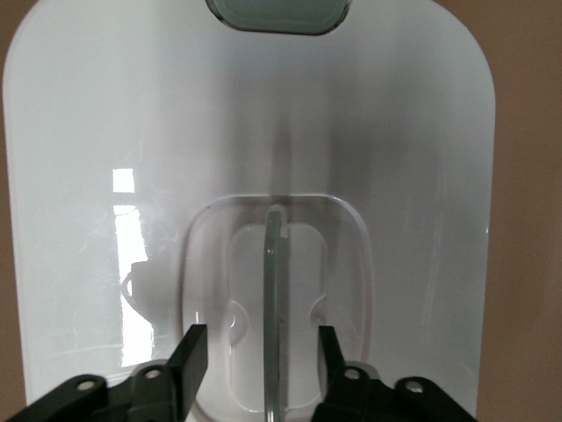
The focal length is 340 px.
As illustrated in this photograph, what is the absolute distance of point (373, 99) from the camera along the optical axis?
166 millimetres

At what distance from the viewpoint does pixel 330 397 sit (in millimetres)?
97

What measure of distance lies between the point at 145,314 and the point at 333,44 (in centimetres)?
15.6

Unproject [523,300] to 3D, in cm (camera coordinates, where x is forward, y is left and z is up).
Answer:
(36.4, -25.9, -9.2)

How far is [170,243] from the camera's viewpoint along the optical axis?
0.160 meters

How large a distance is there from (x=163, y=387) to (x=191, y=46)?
137 millimetres

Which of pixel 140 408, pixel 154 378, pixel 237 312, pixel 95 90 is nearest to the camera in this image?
pixel 140 408

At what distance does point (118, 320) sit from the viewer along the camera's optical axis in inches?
6.30

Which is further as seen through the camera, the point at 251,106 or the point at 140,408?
the point at 251,106

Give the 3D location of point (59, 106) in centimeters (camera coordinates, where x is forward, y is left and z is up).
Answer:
(14.6, 9.7, 4.7)

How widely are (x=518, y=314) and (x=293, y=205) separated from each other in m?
0.338

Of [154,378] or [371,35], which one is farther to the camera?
[371,35]

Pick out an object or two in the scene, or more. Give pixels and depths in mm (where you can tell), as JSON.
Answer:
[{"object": "clear handle", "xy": [276, 264]}, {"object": "grey clip", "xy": [277, 13], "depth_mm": 153}]

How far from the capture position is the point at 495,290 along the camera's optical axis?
35.7 centimetres

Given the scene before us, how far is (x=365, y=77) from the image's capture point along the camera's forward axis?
0.539ft

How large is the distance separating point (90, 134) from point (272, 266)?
10.2 cm

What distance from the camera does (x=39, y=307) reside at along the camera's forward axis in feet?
0.505

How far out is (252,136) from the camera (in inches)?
6.29
